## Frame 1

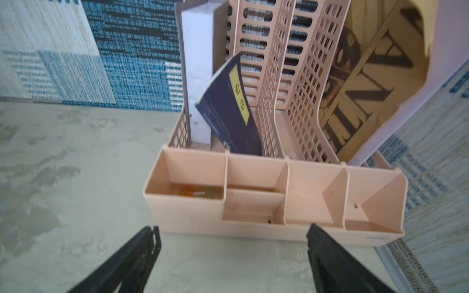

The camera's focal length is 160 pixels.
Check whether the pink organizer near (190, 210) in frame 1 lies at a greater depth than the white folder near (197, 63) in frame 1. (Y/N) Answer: N
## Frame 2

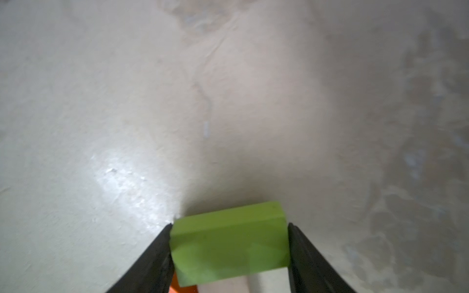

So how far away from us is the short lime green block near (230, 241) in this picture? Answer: That's 8.2 cm.
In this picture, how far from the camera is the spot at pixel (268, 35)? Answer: 9.5 cm.
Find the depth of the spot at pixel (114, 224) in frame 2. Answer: Looks like 10.3 cm.
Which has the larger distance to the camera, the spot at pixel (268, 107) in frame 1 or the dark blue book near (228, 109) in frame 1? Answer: The spot at pixel (268, 107) in frame 1, by depth.
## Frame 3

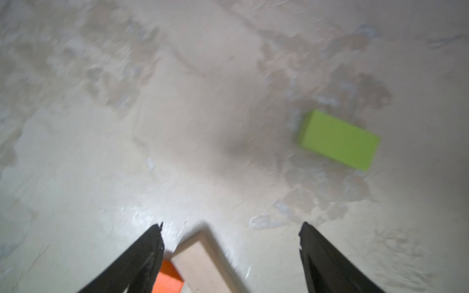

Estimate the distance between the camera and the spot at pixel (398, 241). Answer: Depth: 15.7 cm.
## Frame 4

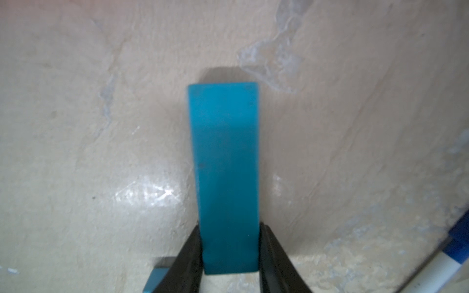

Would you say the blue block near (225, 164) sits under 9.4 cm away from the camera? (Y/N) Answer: Y
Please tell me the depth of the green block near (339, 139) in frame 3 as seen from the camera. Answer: Around 13.6 cm.
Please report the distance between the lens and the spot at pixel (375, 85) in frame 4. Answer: Estimated at 8.4 cm.
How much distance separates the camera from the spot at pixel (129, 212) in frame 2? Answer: Its depth is about 10.3 cm.
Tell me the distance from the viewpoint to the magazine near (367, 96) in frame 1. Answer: Looks like 21.5 cm.
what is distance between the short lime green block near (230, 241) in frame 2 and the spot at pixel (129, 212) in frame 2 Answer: Somewhere around 6.7 cm.
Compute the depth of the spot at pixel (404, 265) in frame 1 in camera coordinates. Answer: Depth: 27.1 cm.
